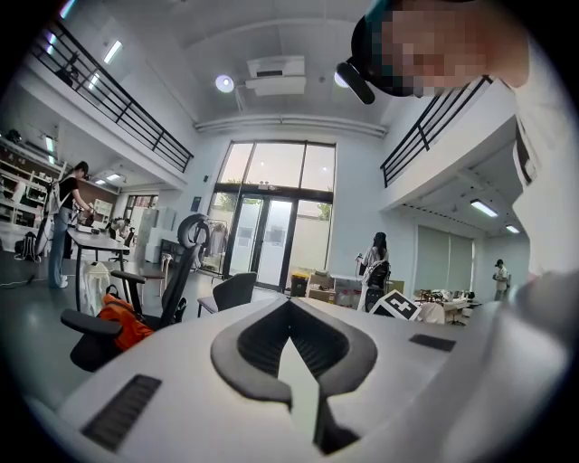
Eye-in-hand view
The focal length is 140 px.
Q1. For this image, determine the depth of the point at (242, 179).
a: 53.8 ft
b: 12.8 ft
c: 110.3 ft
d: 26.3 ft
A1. b

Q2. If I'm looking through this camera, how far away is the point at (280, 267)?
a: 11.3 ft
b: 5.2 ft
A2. a

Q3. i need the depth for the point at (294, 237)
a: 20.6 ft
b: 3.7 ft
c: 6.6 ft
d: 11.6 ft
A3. d

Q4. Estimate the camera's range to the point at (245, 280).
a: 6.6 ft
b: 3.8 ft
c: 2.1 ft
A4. b

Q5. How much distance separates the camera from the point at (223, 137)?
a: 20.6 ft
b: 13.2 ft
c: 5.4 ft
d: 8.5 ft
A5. b

